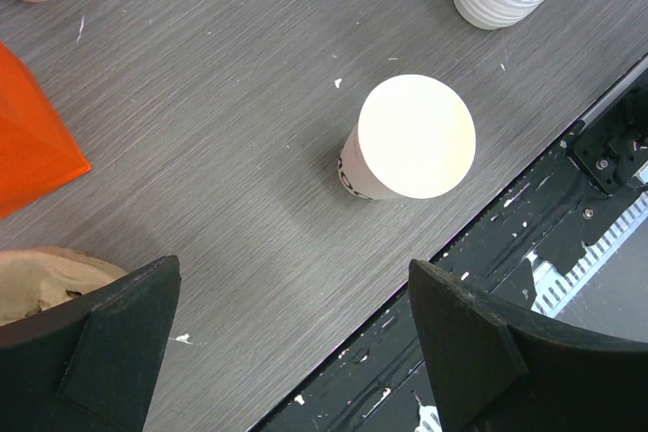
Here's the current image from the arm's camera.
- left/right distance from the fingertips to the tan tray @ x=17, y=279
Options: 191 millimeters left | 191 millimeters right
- 191 millimeters left
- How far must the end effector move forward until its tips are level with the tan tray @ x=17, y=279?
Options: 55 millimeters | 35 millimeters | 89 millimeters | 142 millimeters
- 55 millimeters
